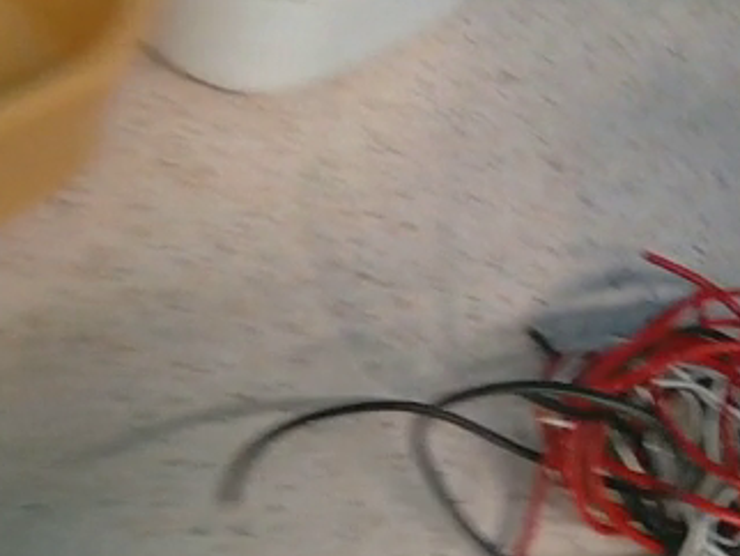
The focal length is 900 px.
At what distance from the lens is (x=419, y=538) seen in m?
0.253

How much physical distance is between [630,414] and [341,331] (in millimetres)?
92

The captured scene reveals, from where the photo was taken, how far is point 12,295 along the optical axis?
254 millimetres

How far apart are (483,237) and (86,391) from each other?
0.144 metres

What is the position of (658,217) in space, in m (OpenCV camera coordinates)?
(0.115, -0.024, 0.350)

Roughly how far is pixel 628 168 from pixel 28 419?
24.2cm

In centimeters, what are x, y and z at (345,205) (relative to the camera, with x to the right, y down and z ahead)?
(-0.8, -2.4, 30.5)

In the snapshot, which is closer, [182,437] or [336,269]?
[182,437]

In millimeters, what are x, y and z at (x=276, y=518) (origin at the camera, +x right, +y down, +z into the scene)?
(-25, 66, 244)

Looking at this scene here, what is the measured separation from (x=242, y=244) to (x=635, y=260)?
14.9 cm

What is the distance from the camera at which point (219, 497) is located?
242 millimetres

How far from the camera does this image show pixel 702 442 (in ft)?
0.919

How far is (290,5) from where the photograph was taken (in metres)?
0.265

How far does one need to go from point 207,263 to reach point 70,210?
0.139 feet

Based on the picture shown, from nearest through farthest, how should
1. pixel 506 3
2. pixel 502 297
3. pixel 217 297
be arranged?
pixel 217 297, pixel 502 297, pixel 506 3

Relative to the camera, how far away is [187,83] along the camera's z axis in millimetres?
310

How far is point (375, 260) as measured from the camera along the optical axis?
297 mm

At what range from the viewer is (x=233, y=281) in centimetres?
27.7

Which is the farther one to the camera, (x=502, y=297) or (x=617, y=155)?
(x=617, y=155)

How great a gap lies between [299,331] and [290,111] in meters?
0.086

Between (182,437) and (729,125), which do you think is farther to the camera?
(729,125)

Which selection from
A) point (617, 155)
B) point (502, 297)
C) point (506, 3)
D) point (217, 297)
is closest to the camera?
point (217, 297)

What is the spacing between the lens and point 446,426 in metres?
0.274
